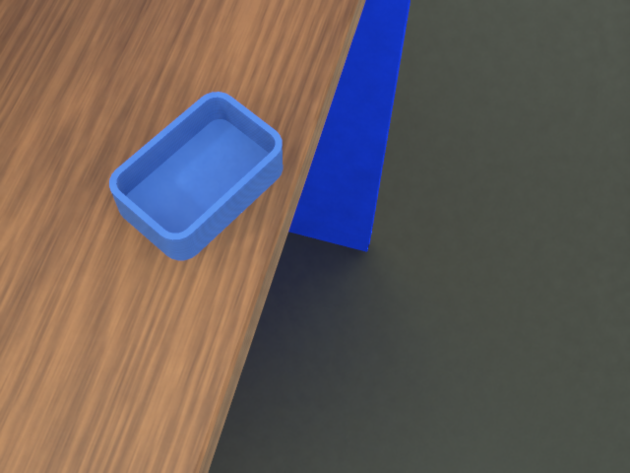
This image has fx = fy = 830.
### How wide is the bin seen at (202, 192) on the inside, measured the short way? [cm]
4.7

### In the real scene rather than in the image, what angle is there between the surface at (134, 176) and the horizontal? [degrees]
90

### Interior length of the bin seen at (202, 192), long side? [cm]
7.5

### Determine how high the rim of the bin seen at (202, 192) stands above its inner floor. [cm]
2.0

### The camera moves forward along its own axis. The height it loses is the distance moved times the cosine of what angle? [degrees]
27

